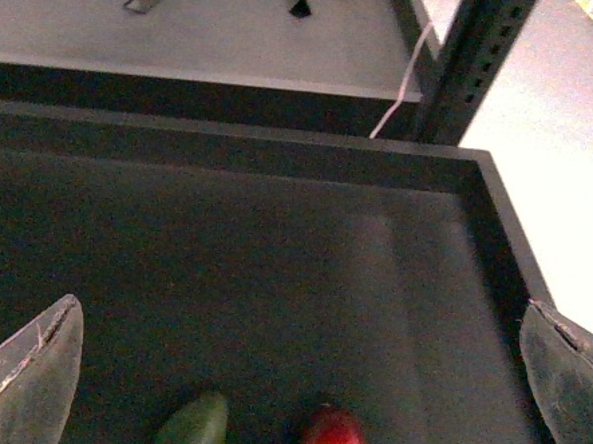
> How far into the scene is the spot at <269, 431>, counting from the camera? Report lengths in metres. Just the number.
0.530
> How far back from the lens is the spot at <423, 269>? Report lengths in metres. Just the number.
0.713
> how far away is the spot at <151, 436> from the camera in this shot
Report lengths in metres. Just the number.
0.506
> What distance is the spot at <430, 194> from the camera at? Report lengths in metres. Just the number.
0.809
> Could you check if the spot at <337, 229> is closer to the camera than 1 m?
yes
> Guess how far the spot at <192, 191> is from the lens. Report lengths in metres. Just the number.
0.728
> Camera-to-spot at <313, 228> range? Report lengths in metres. Just the number.
0.726
